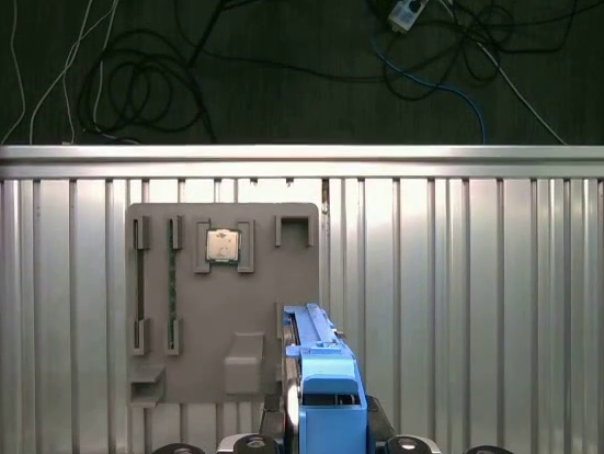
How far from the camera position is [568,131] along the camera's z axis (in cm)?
139.2

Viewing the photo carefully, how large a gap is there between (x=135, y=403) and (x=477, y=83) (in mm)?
1348

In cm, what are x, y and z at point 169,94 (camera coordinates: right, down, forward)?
(-40.6, -40.3, 132.9)

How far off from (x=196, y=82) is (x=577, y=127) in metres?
1.199

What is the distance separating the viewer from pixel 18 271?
46.3cm

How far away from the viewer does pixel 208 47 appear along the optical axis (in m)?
1.339

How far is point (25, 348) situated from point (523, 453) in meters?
0.574

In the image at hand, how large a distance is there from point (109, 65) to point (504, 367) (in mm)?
1346

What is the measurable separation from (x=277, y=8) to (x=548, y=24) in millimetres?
850

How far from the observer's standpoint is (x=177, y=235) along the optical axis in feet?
1.462

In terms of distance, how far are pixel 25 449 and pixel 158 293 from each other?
230mm

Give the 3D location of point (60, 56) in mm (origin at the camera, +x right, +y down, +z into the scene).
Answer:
(-742, -524, 1327)

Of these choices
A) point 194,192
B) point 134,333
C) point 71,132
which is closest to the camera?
point 134,333

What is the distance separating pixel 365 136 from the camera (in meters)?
1.355

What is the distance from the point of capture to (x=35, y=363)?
46.0cm

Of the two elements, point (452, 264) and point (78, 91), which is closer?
point (452, 264)

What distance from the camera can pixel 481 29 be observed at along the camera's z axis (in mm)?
1385

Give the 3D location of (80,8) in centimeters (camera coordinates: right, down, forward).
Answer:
(-68.2, -67.3, 133.6)

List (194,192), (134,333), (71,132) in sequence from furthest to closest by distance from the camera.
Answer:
(71,132) → (194,192) → (134,333)

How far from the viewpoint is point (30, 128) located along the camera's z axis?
1310mm

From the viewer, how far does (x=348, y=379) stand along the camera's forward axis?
0.136 m

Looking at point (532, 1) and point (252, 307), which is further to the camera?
point (532, 1)

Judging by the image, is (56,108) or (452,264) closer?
(452,264)
